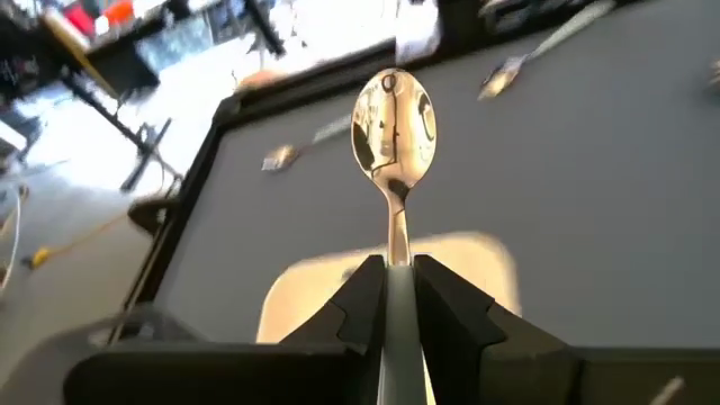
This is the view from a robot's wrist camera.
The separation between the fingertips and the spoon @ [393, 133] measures 43 millimeters.
